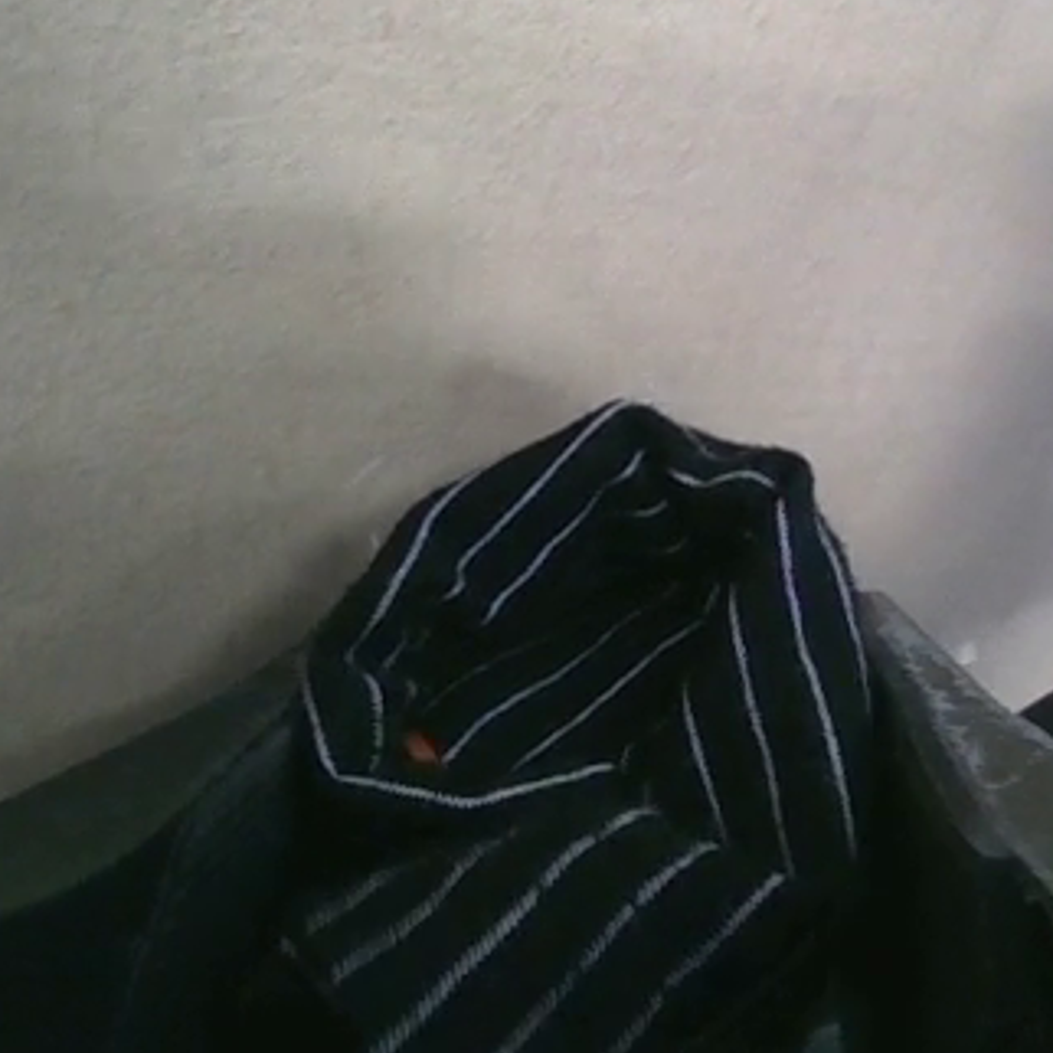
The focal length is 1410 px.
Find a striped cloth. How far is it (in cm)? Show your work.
Pixel: (583, 701)
Edge pixels: (427, 498), (716, 1018)
Size in the image = √((716 − 427)² + (1018 − 498)²) = 595 px
Actual size ≈ 5.5 cm
Depth = focal length × actual size ÷ size in the image = 1410 × 5.5 ÷ 595 = 13.0 cm
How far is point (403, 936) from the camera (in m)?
0.102
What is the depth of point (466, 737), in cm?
12.9
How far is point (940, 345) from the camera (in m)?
0.223
